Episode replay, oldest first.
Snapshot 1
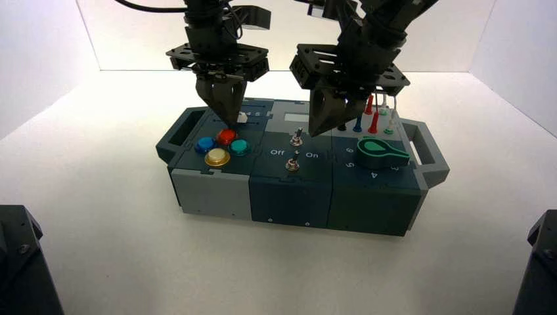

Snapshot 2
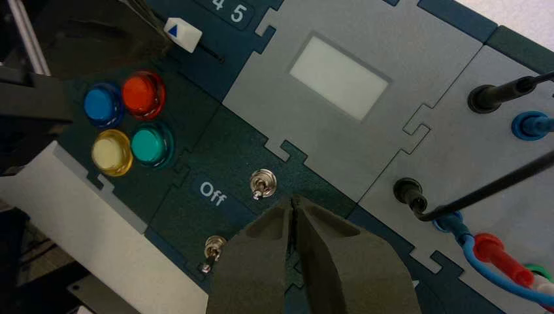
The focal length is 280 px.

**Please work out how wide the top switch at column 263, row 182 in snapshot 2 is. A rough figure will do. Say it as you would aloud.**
Seventeen millimetres.

